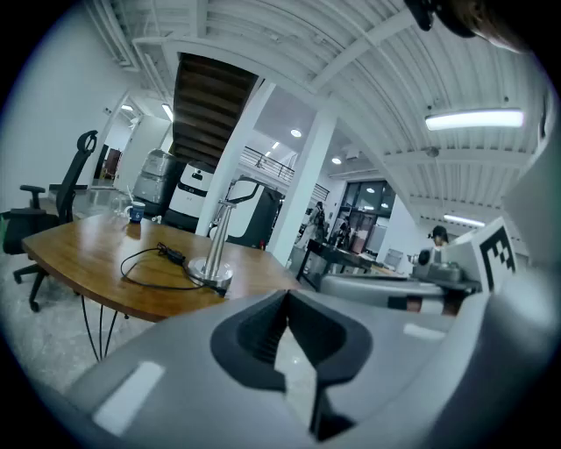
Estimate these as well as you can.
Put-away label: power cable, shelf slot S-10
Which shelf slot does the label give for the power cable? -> The label gives shelf slot S-10.
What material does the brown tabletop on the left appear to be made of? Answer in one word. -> Wood
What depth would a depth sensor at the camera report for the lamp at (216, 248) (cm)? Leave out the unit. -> 37
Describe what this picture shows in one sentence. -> A wide-angle view past dark gripper jaws shows a bright indoor workspace with a brown table, an office chair, white pillars and a staircase overhead.
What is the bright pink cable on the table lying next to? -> The cable on the table is black, not pink, and it lies next to the base of a metallic stand.
